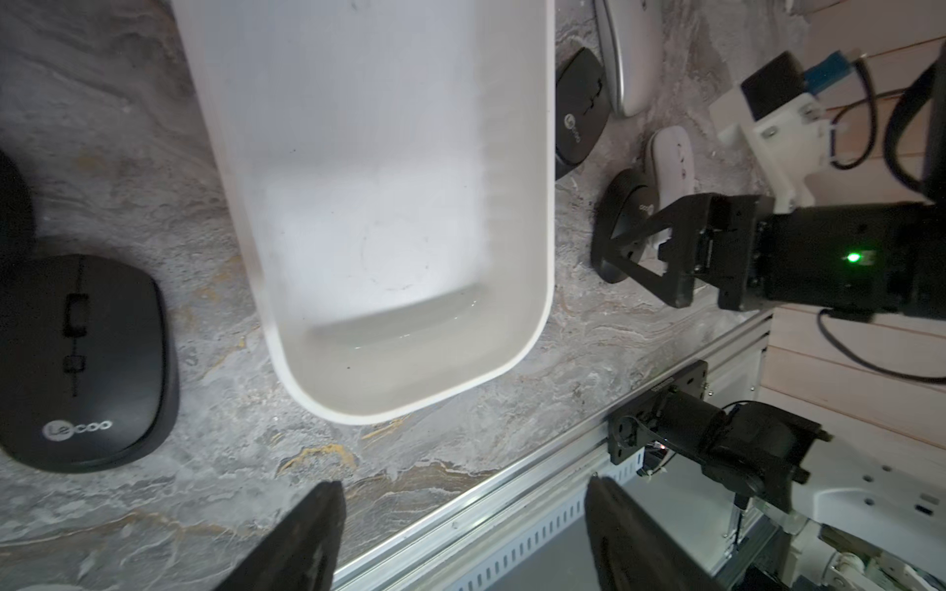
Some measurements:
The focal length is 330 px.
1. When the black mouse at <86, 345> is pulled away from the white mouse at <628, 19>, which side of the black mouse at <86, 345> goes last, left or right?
right
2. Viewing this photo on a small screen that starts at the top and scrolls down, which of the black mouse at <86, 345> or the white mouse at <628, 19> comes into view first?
the white mouse
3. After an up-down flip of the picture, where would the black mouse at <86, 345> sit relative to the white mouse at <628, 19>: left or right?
left
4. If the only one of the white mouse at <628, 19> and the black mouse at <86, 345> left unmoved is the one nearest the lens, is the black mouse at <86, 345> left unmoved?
yes
